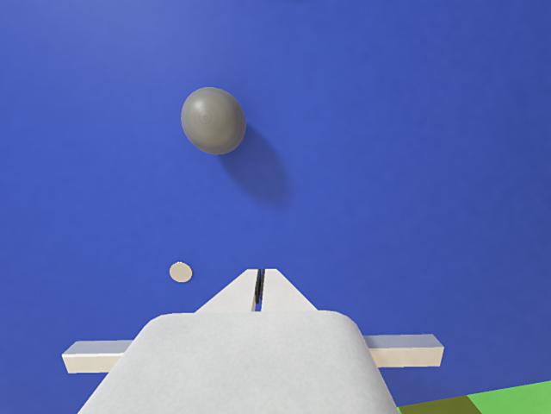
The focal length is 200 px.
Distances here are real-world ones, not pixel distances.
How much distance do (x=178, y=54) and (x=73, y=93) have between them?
106 millimetres

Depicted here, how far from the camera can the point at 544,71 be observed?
7.49 inches

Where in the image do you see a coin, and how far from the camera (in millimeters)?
(181, 272), 232 millimeters

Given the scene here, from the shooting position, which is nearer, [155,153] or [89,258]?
[155,153]

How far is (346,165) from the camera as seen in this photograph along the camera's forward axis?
0.682 feet

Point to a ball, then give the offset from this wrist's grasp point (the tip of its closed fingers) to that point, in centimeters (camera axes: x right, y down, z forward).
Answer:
[213, 121], offset (-3.7, -10.3, 2.9)

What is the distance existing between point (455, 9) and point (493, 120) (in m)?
0.108

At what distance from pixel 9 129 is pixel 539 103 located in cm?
52.0

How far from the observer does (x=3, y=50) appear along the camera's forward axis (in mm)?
177

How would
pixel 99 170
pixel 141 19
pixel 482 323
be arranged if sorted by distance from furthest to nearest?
pixel 482 323, pixel 99 170, pixel 141 19

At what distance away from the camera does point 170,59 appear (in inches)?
7.14

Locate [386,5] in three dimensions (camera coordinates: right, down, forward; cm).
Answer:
(9.7, -17.6, 17.5)

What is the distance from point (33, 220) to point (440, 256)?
0.461 metres

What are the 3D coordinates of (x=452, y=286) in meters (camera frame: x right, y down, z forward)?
(0.220, 0.099, 0.247)

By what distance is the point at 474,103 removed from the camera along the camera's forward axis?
19.6 cm

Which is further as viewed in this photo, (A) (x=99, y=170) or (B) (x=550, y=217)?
(B) (x=550, y=217)

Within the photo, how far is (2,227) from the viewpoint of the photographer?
0.216 metres

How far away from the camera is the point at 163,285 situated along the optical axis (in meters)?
0.238

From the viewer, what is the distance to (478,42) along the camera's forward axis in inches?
7.21
